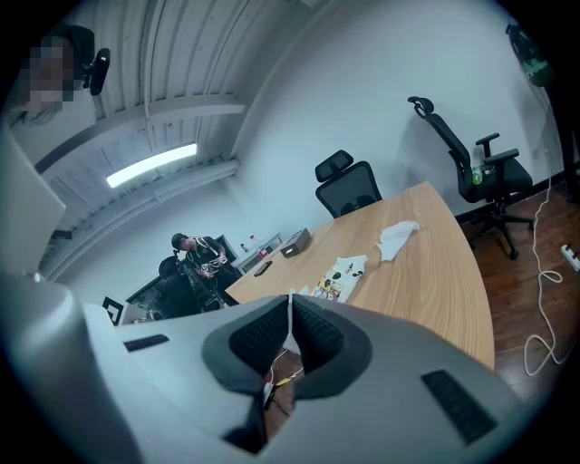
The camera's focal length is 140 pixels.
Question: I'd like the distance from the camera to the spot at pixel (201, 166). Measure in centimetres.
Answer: 259.8 cm

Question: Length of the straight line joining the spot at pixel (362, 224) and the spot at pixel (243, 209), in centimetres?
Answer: 284.1 cm

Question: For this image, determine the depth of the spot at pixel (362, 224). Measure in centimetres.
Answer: 58.1 cm

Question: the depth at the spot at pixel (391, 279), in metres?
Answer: 0.234 m

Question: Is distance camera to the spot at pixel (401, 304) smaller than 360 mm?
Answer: yes

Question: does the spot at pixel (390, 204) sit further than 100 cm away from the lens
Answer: no

